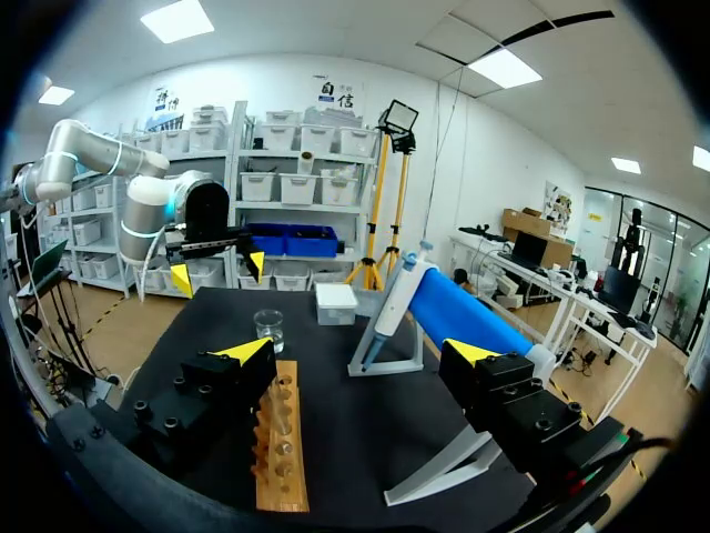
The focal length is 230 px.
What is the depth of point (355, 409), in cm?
35.8
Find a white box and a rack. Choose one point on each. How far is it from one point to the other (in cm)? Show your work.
White box: at (335, 302), depth ≈ 61.1 cm
Rack: at (279, 439), depth ≈ 20.7 cm
Gap in the image plane ≈ 10.7 cm
Depth gap = 61.1 − 20.7 = 40.4 cm
Straight-line distance = √(gap in the image plane² + depth gap²) = √(10.7² + 40.4²) = 41.8 cm
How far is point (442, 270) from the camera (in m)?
2.899
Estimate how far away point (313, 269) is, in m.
2.270
